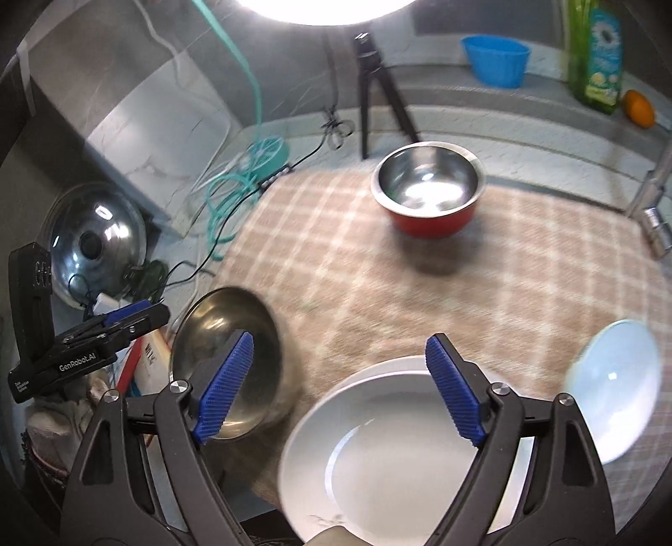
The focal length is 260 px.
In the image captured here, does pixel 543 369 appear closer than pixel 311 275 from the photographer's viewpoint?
Yes

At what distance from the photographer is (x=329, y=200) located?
1.098 feet

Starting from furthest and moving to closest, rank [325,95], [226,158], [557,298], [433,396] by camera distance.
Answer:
[226,158]
[325,95]
[557,298]
[433,396]

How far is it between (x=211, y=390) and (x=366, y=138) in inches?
15.18

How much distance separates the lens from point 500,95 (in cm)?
26.5

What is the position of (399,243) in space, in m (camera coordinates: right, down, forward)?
(0.065, -0.023, 0.266)

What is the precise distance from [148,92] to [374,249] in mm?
542

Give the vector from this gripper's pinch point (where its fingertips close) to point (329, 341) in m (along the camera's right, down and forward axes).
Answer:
(-0.009, 0.036, 0.112)

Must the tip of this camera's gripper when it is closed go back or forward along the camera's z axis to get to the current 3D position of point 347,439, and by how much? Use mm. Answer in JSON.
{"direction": "forward", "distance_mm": 33}

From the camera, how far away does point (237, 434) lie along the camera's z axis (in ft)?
0.53

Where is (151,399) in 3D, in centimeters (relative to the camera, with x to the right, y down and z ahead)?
(-6.3, 4.6, 6.3)

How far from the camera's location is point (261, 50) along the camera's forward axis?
1.127 feet

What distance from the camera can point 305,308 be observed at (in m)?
0.27

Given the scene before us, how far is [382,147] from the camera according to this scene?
1.320 ft

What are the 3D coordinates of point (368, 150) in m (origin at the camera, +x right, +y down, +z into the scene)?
(0.054, -0.197, 0.409)

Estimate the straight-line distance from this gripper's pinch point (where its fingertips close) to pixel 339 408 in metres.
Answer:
0.07

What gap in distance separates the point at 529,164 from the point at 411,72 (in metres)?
0.26

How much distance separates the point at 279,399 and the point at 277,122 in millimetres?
543

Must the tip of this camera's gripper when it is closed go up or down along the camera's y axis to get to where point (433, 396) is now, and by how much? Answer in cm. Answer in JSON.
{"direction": "down", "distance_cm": 5.3}

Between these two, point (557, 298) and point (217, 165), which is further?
point (217, 165)

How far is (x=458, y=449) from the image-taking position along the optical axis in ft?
0.47

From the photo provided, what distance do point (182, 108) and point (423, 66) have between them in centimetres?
50.2

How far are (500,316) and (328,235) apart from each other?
207 millimetres

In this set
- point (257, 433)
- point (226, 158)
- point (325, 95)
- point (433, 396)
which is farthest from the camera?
point (226, 158)

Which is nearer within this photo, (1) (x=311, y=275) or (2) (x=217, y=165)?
(1) (x=311, y=275)

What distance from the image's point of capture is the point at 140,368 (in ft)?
1.02

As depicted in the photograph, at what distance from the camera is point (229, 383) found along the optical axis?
0.279 feet
